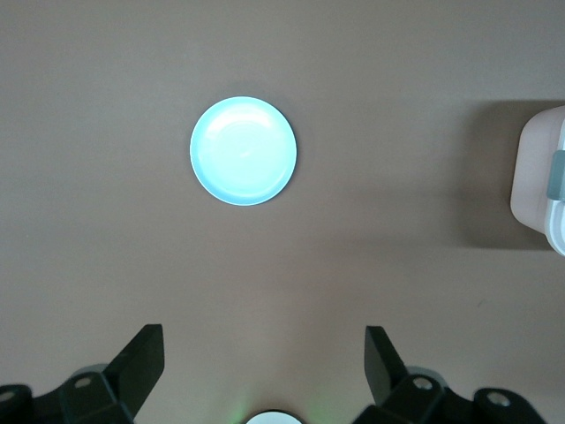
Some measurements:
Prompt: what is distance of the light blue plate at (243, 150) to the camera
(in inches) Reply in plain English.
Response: It's about 23.6 inches away.

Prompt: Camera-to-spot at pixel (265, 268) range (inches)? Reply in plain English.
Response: Approximately 25.6 inches.

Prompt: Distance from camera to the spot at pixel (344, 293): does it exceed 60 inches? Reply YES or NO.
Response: NO

